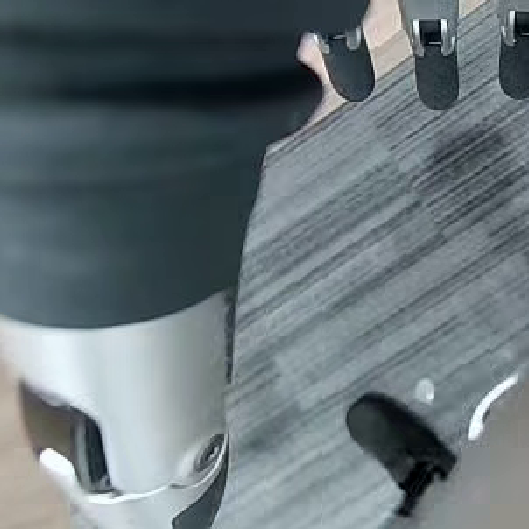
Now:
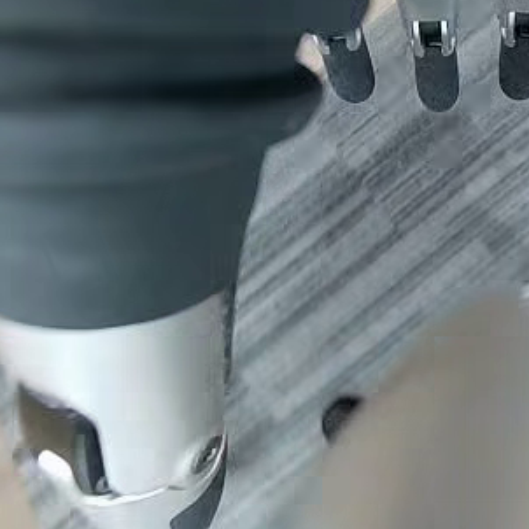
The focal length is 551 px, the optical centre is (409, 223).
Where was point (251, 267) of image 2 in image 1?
[295, 257]
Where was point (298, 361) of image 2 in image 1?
[330, 354]
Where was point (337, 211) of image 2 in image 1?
[384, 211]
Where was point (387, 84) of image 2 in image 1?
hidden
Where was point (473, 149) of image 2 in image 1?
[524, 164]
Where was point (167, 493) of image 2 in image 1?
on the gripper
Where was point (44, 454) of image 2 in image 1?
on the gripper
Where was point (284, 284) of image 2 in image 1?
[325, 277]
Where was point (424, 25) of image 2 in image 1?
on the gripper
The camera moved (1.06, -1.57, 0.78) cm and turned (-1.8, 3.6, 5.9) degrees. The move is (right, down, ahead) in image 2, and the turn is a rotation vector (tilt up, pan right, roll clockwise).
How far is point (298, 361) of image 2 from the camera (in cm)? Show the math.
Match in image 1: (330, 354)
Lens distortion: small
With the camera's turn undone = (330, 354) rotated by (1.8, -3.6, -5.9) degrees = (308, 346)
Disparity in y = 346 - 361 = -15 px
Pixels from centre = 346 - 223 = 123 px
Depth = (focal length * move down - pixels from centre * move ahead) / disparity = (551 * (-1.57) - 123 * 0.78) / (-15) = (-865.07 - 95.94) / (-15) = -961.01 / (-15) = 64.1 cm
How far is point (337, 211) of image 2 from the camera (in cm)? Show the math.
Match in image 1: (384, 211)
Lens distortion: small
With the camera's turn undone = (384, 211) rotated by (1.8, -3.6, -5.9) degrees = (347, 198)
Disparity in y = 198 - 211 = -13 px
Pixels from centre = 198 - 223 = -25 px
Depth = (focal length * move down - pixels from centre * move ahead) / disparity = (551 * (-1.57) - (-25) * 0.78) / (-13) = (-865.07 - (-19.5)) / (-13) = -845.57 / (-13) = 65.0 cm
